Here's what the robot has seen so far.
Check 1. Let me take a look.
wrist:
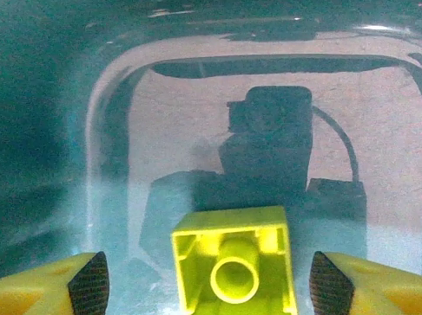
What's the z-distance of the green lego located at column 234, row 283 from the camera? About 10.4 cm
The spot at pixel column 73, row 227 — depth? About 12.3 cm
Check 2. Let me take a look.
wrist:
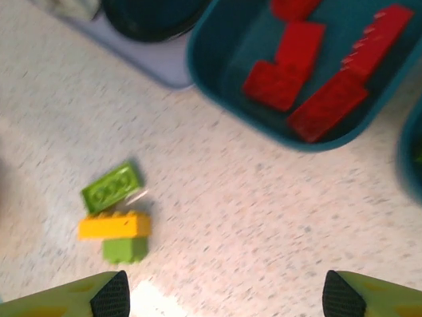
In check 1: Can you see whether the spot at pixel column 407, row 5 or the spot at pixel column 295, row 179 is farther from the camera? The spot at pixel column 295, row 179
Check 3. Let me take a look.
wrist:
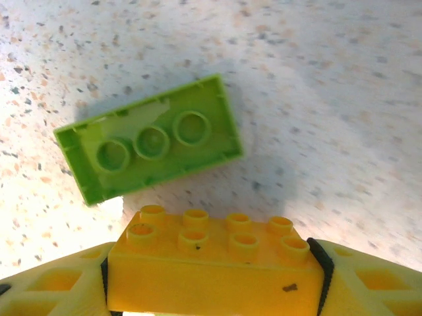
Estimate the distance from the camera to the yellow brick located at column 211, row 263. About 7.3 cm
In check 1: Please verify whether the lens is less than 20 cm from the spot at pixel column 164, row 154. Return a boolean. True
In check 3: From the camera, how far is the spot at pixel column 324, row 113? About 10.7 cm
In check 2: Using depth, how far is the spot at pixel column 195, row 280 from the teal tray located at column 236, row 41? About 23.8 cm
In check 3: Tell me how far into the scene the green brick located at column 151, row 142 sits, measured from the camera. About 9.7 cm
